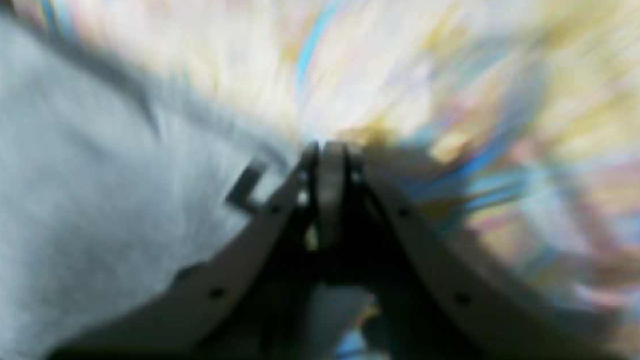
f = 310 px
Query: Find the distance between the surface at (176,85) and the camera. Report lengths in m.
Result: 0.139 m.
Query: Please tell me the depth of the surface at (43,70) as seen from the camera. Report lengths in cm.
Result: 14.7 cm.
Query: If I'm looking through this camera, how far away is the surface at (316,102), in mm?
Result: 130 mm.
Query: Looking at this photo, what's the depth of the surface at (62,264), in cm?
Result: 15.7 cm.
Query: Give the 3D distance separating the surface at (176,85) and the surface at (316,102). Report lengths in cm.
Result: 6.2 cm.
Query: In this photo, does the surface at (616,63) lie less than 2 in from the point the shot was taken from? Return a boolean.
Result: False
